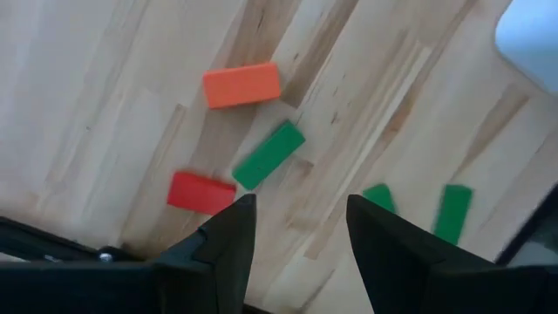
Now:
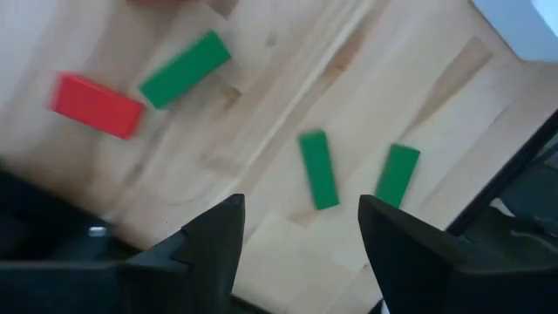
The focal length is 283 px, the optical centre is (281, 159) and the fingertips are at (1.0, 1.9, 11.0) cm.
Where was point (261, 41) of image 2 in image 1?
[326, 120]
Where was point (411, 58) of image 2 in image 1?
[455, 111]
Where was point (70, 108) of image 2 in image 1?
[180, 201]
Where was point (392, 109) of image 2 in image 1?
[443, 156]
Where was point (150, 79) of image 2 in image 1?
[241, 167]
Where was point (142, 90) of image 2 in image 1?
[234, 176]
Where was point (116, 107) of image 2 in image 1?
[213, 193]
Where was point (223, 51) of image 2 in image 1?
[299, 137]
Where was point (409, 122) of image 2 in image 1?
[459, 165]
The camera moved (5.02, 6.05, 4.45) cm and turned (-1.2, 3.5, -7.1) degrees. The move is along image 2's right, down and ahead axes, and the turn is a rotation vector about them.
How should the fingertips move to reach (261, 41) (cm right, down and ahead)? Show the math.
In image 1: (326, 120)
Lens distortion: small
Corrected for the turn = (326, 120) rotated by (1.2, -3.5, 7.1) degrees = (313, 119)
Disparity in y = 119 − 41 = 78 px
Pixels from centre = 119 − 159 = -40 px
Depth = (focal length × move down − pixels from centre × move ahead) ÷ disparity = (283 × 6.05 − (-40) × 4.45) ÷ 78 = (1712.15 − (-178)) ÷ 78 = 1890.15 ÷ 78 = 24.2 cm
Right of the camera = (x − centre x) × depth ÷ focal length = (261 − 281) × 24.2 ÷ 283 = -1.7 cm
Down from the camera = (y − centre y) × depth ÷ focal length = (41 − 159) × 24.2 ÷ 283 = -10.1 cm
Offset = (right, down, depth) − fingertips = (-1.7, -10.1, 24.2) − (1.0, 1.9, 11.0) = (-2.7, -12.0, 13.2) cm
Between the fingers? no
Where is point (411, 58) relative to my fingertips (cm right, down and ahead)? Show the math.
In image 1: (455, 111)
Lens distortion: small
Corrected for the turn = (455, 111) rotated by (1.2, -3.5, 7.1) degrees = (437, 127)
Disparity in y = 127 − 58 = 69 px
Pixels from centre = 127 − 159 = -32 px
Depth = (focal length × move down − pixels from centre × move ahead) ÷ disparity = (283 × 6.05 − (-32) × 4.45) ÷ 69 = (1712.15 − (-142.4)) ÷ 69 = 1854.55 ÷ 69 = 26.9 cm
Right of the camera ≈ 12.4 cm
Down from the camera ≈ -9.7 cm
Offset = (right, down, depth) − fingertips = (12.4, -9.7, 26.9) − (1.0, 1.9, 11.0) = (11.4, -11.6, 15.9) cm
Between the fingers? no
